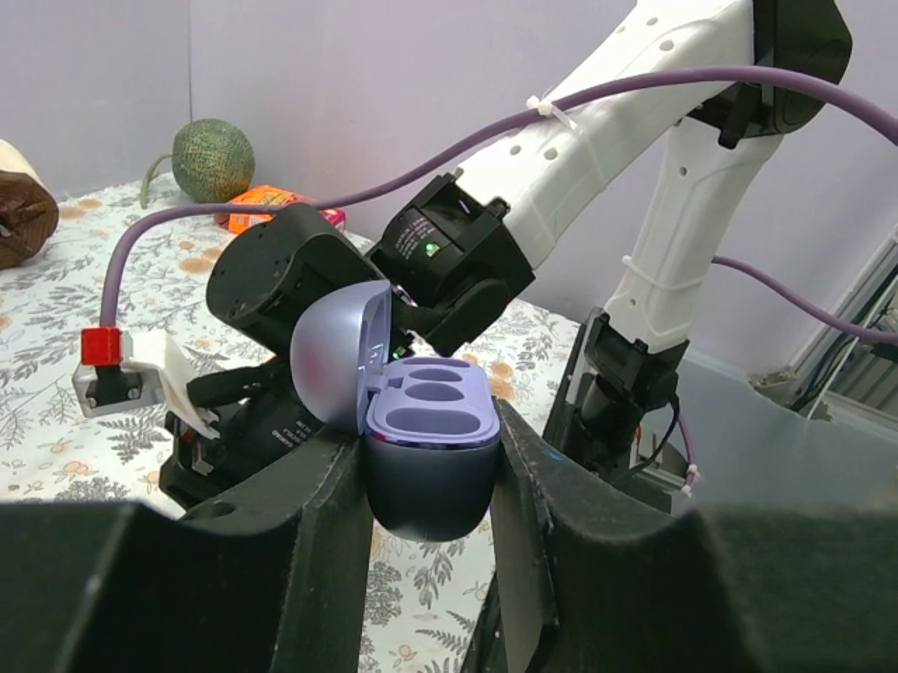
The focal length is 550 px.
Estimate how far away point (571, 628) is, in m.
0.061
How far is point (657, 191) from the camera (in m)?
0.433
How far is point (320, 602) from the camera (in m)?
0.076
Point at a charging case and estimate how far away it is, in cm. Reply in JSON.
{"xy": [425, 417], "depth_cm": 11.2}
